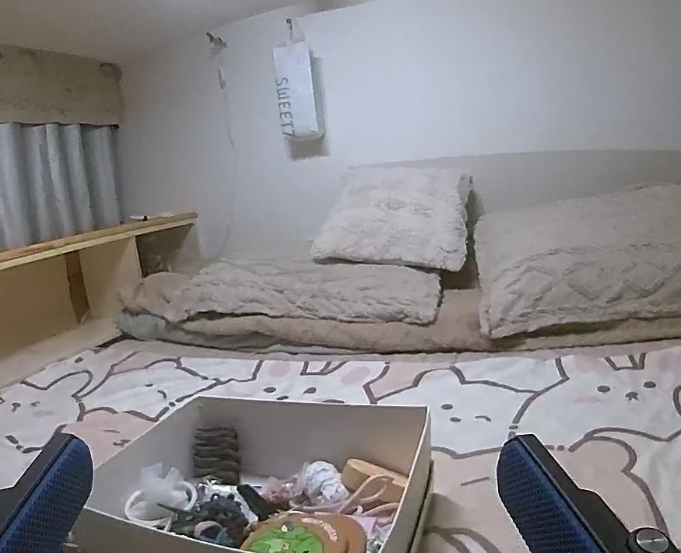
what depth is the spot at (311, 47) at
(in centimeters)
Around 139.5 centimeters.
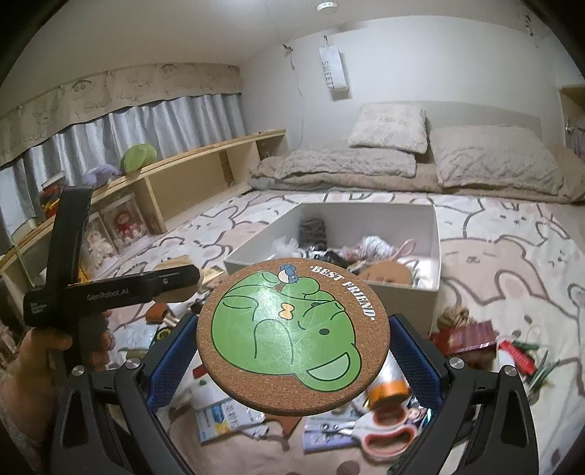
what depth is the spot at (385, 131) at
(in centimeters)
Around 90.1 centimeters.
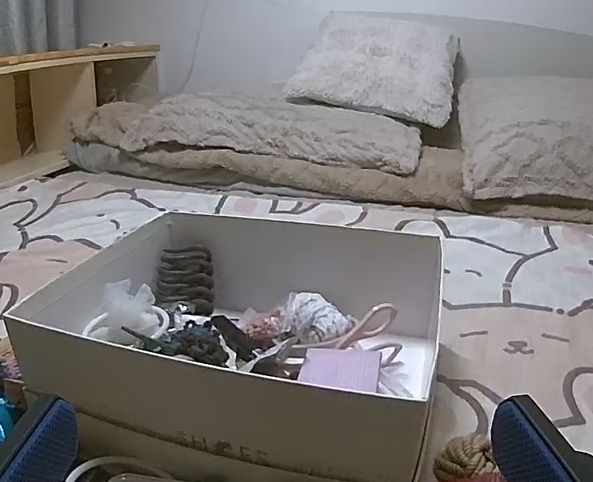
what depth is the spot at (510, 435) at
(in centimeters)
Around 9.8 centimeters.
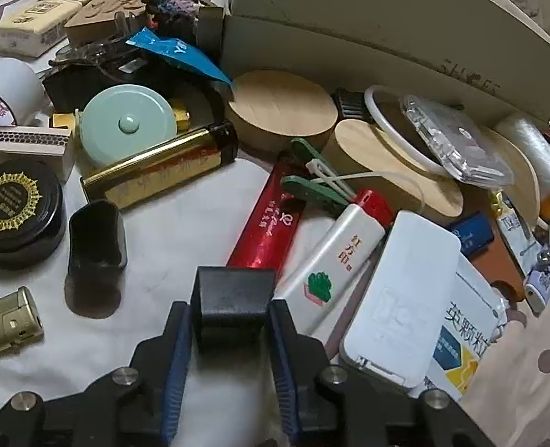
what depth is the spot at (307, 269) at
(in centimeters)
Around 13.8 centimeters.
